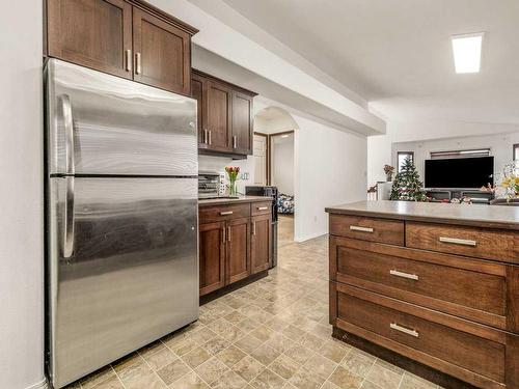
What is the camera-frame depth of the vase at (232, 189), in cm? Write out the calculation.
Opposite edges: (232, 180), (232, 196)
Actual size across the view ≈ 20.1 cm
Size in pixels = 196 - 180 = 16 px
Focal length ≈ 270 px
Depth = focal length · actual size / size in pixels = 270 · 20.1 / 16 = 339.2 cm
